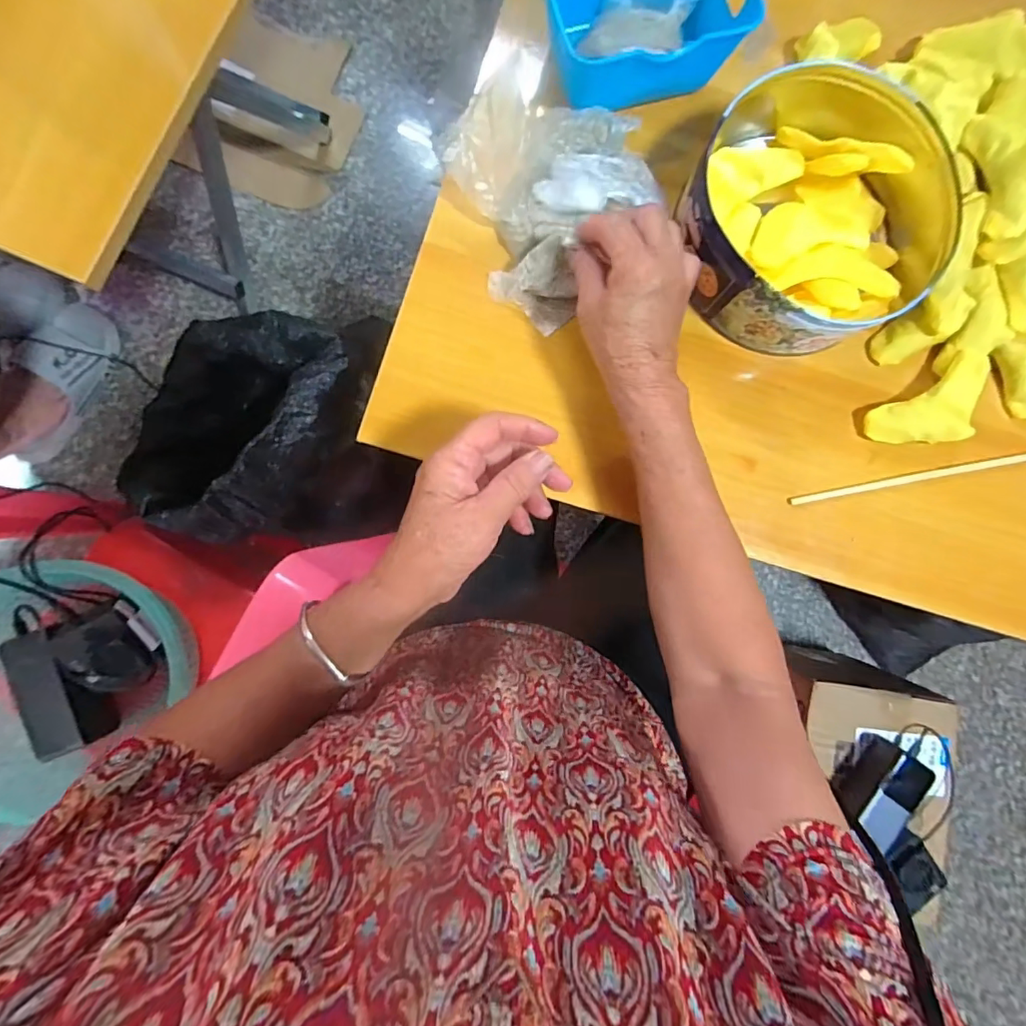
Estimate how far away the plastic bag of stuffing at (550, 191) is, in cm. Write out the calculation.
Edges: (632, 120), (494, 299)
Real size ≈ 16.8 cm
Size in the image = √((632 − 494)² + (299 − 120)²) = 226 px
Focal length ≈ 510 px
Distance from the camera = focal length × real size ÷ size in the image = 510 × 16.8 ÷ 226 = 37.9 cm
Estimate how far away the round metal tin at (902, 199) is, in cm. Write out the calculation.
Edges: (813, 61), (813, 353)
Real size ≈ 22.5 cm
Size in the image = 353 − 61 = 292 px
Distance from the camera = focal length × real size ÷ size in the image = 510 × 22.5 ÷ 292 = 39.3 cm
